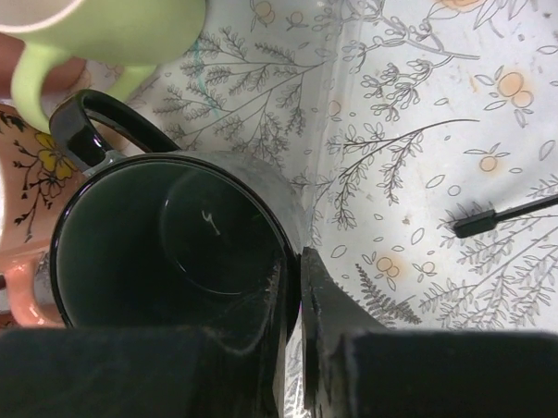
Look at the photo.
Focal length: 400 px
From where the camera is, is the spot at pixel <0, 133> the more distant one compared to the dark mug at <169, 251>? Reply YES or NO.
NO.
